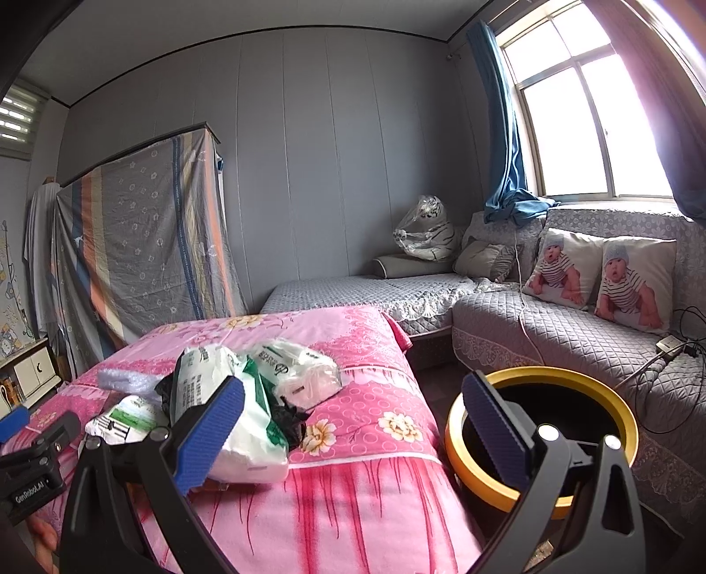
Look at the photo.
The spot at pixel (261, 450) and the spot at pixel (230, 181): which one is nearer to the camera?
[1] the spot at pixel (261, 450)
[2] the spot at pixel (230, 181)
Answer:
1
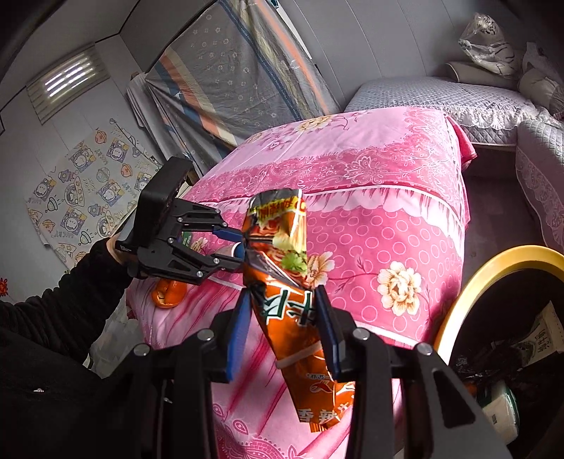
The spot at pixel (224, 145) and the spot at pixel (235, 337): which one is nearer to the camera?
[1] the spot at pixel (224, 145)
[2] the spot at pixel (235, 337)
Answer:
2
